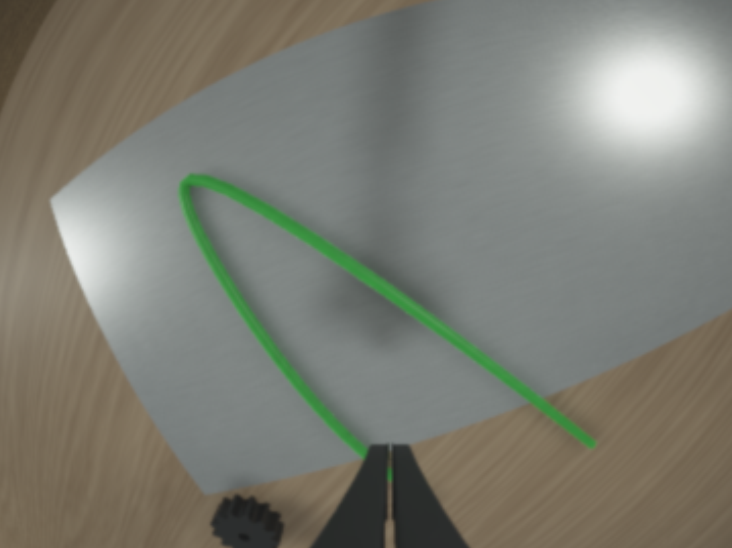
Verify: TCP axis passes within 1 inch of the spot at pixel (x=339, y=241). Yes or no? No
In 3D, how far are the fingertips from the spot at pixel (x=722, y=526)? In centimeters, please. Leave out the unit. 43.8
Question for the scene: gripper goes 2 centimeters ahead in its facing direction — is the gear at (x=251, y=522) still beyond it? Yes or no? Yes
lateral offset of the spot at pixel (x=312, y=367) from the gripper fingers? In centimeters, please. left 3.9
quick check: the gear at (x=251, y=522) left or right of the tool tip left
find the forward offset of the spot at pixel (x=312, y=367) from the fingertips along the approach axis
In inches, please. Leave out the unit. 2.1
